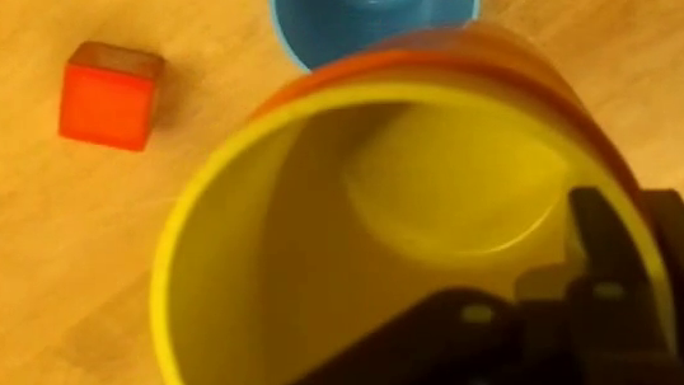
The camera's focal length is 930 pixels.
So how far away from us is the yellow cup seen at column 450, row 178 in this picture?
Roughly 22.9 centimeters.
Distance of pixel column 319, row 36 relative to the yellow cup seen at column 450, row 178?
I get 16.1 centimeters.
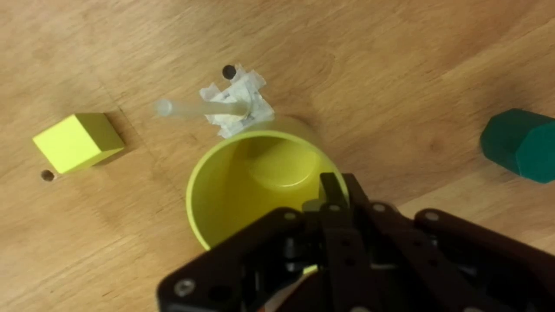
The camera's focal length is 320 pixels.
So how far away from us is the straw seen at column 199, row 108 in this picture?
Roughly 15.2 centimeters.
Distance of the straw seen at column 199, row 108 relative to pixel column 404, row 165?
I get 15.3 centimeters.
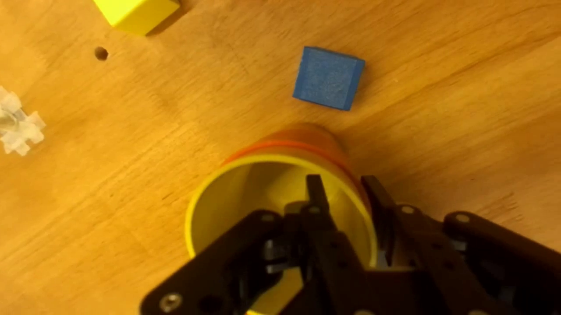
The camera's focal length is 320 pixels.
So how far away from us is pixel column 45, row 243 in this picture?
Roughly 28.7 centimeters.
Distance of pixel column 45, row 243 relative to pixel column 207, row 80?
I get 21.7 centimeters.
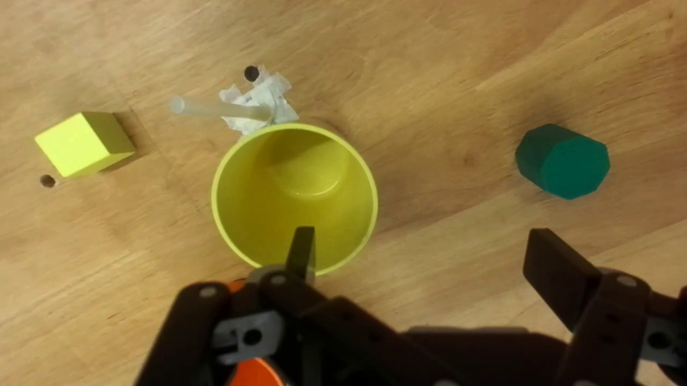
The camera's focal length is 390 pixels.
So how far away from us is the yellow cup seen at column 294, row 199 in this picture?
Roughly 26.7 centimeters.
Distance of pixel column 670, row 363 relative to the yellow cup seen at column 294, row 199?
I get 20.5 centimeters.
